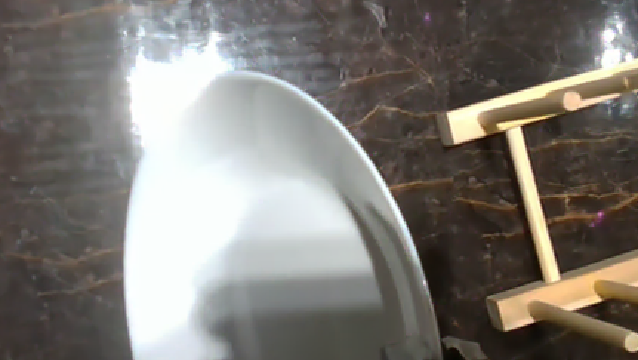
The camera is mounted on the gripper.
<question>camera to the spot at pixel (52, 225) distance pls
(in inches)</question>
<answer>About 14.5 inches.</answer>
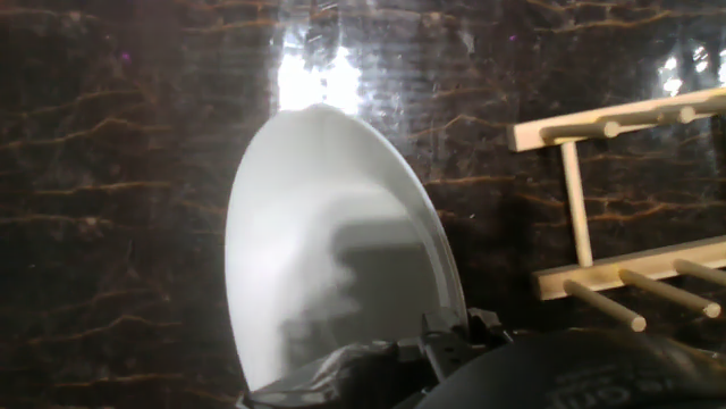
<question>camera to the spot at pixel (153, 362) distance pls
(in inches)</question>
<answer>About 15.5 inches.</answer>
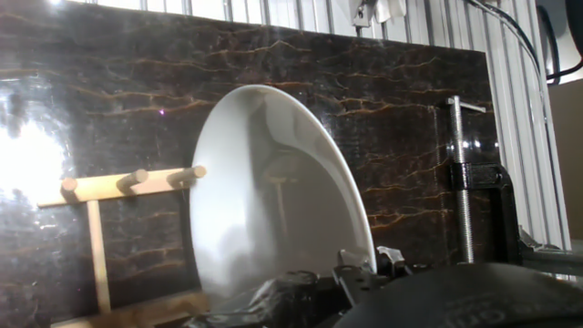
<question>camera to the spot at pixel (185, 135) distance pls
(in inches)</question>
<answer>About 16.1 inches.</answer>
